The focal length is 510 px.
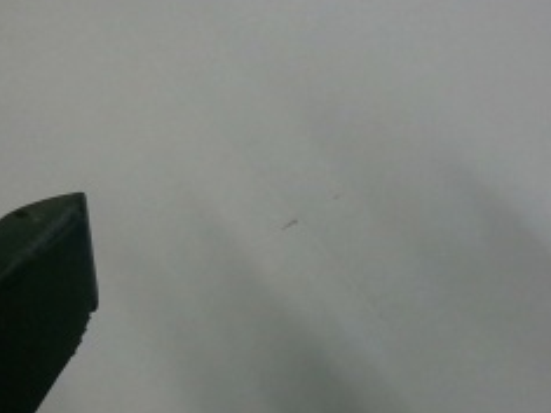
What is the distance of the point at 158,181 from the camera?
0.599ft

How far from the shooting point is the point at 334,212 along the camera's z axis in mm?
174

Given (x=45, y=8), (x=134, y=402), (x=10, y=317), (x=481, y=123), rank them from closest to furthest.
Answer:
1. (x=10, y=317)
2. (x=134, y=402)
3. (x=481, y=123)
4. (x=45, y=8)

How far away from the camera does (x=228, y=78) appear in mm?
198

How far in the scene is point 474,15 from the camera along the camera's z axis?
204mm

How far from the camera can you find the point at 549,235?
0.547 ft

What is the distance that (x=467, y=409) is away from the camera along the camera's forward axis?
0.487ft

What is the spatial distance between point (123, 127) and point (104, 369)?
3.37 inches

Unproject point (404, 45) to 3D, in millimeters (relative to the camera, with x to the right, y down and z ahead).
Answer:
(52, -65, 200)

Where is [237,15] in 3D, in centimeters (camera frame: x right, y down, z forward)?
(-1.6, -8.0, 21.0)

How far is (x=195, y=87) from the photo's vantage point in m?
0.197

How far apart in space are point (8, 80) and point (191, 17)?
77 mm

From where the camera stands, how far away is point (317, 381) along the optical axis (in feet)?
0.506

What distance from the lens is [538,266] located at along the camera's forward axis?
0.163 meters

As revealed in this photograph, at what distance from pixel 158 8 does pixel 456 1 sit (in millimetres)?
126

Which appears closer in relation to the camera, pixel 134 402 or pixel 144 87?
pixel 134 402

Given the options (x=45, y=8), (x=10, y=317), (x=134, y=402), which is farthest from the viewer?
(x=45, y=8)

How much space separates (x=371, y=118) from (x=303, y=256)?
59 mm

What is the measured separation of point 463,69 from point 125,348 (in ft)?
0.517

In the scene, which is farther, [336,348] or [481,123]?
[481,123]

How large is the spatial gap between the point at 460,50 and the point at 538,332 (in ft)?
0.359

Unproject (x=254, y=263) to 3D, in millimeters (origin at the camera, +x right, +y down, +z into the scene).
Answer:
(-7, 19, 169)

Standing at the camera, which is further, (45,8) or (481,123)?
(45,8)
